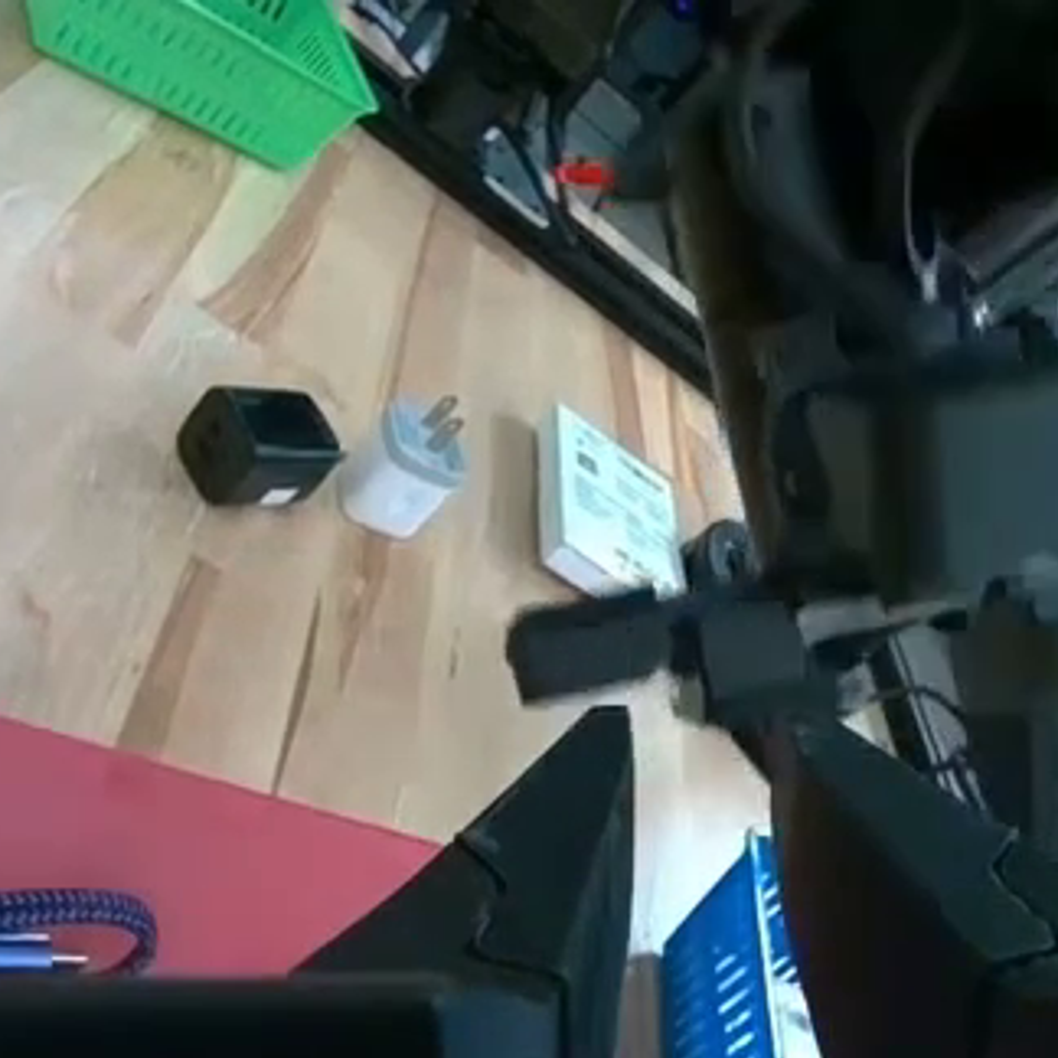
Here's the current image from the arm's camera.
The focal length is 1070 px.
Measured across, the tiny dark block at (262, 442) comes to 51 millimeters.
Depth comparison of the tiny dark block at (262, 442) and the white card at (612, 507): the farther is the white card.
